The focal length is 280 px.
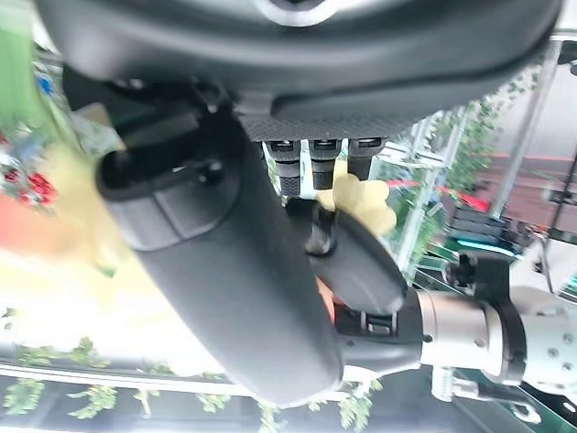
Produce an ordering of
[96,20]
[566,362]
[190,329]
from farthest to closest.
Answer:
[566,362] > [190,329] > [96,20]

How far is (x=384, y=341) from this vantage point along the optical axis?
0.194 metres

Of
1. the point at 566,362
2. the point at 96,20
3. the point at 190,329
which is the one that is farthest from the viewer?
the point at 566,362

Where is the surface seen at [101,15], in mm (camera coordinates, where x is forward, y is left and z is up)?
(40, 27, 29)

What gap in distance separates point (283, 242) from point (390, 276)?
0.113 m

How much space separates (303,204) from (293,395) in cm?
10.1

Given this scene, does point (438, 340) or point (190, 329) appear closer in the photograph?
point (190, 329)

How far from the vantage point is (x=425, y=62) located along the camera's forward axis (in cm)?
4.9

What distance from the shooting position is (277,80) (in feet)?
0.175

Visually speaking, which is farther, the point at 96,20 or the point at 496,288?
the point at 496,288

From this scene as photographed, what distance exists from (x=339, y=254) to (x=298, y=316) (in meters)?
0.084

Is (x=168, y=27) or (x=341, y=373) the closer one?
(x=168, y=27)

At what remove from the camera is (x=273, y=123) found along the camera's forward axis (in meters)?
0.070

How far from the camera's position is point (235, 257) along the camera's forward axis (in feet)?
0.207

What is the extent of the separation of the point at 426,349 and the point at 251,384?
165 mm

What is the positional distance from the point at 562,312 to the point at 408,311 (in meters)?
0.120

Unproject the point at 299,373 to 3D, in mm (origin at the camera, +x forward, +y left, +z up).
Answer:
(86, -4, -49)

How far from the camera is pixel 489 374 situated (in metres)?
0.202

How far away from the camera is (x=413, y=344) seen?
0.641 feet

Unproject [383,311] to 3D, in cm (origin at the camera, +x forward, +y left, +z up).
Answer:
(17.7, -6.1, -6.2)

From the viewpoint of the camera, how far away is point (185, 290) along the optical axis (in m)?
0.065

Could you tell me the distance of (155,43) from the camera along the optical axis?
46mm

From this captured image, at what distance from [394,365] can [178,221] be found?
0.661 feet
